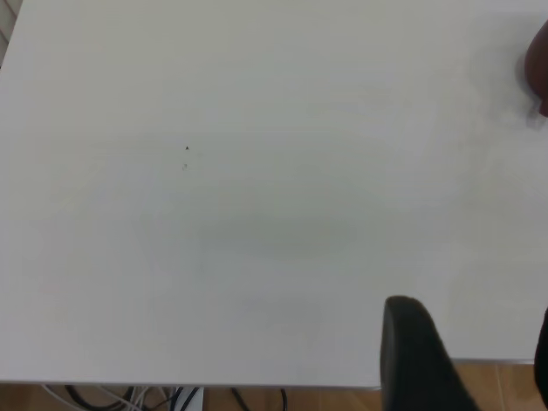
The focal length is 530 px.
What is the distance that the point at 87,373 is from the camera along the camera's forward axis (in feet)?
1.523

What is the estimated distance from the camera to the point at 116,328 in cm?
48.1

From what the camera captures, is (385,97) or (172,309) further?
(385,97)

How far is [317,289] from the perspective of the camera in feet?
1.618

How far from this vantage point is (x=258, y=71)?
0.609m

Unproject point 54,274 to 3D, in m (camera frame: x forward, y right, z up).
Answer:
(0.505, -0.205, -0.065)

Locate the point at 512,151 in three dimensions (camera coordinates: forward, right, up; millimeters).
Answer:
(555, 246, 56)

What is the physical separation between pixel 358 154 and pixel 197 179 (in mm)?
168

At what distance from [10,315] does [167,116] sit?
0.820ft

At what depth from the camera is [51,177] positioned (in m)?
0.552

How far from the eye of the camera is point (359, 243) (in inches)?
20.16

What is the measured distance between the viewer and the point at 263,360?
46.5cm

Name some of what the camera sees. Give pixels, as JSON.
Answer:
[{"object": "cup", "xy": [543, 66]}]

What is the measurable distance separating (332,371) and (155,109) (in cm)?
33.2

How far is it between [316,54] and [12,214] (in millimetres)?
366

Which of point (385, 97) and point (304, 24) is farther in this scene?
point (304, 24)

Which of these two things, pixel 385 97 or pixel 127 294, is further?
pixel 385 97

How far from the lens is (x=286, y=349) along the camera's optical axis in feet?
1.539
